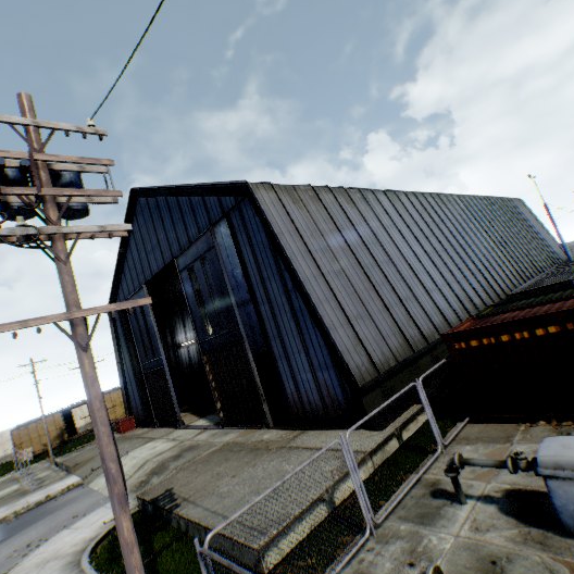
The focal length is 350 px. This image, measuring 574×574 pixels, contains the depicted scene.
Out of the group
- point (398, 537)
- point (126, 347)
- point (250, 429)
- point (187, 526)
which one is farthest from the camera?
point (126, 347)

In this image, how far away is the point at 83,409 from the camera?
153ft

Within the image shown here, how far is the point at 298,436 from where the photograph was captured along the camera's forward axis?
14.5 meters

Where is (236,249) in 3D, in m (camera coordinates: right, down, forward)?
(-2.48, -1.85, 16.74)

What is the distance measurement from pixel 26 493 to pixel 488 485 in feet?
87.6

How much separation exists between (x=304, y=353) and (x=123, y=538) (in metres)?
10.4

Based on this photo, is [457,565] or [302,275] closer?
[457,565]

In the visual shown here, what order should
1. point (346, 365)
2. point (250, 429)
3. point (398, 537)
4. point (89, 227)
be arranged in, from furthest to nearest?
1. point (250, 429)
2. point (346, 365)
3. point (398, 537)
4. point (89, 227)

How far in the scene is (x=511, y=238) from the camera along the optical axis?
34.8 metres

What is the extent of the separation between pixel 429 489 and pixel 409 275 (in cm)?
1212

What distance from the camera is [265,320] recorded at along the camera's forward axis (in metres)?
16.3

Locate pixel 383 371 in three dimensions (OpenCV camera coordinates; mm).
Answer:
(3743, 3272, 13917)

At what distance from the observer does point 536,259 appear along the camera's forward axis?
1422 inches

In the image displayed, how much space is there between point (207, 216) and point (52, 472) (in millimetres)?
23298

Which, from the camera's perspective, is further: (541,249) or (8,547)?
(541,249)

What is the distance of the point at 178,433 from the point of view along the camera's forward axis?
22.7m

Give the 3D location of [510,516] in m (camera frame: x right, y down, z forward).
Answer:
(4.38, 4.51, 7.19)

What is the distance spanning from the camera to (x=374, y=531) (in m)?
7.85

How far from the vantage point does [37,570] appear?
1117cm

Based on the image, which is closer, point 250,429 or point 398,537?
point 398,537

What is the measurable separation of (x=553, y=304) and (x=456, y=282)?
10.9 meters

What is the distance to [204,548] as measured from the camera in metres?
5.21

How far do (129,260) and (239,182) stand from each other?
15.7m
